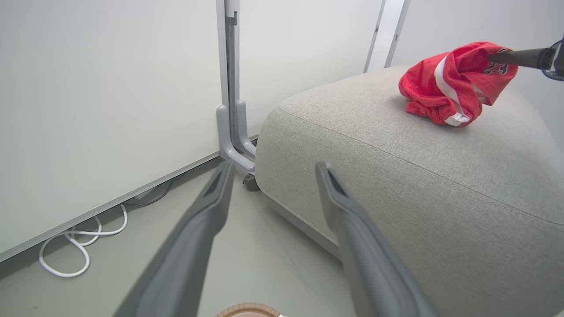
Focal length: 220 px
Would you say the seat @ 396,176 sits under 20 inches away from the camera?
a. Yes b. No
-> a
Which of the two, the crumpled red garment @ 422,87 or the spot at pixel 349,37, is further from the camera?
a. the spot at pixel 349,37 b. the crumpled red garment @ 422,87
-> a
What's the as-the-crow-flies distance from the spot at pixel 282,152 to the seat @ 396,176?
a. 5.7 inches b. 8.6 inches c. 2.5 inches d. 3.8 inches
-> b
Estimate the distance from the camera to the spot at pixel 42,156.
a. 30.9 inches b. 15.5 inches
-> b
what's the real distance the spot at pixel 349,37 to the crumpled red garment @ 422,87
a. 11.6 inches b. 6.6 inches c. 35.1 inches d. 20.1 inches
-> c
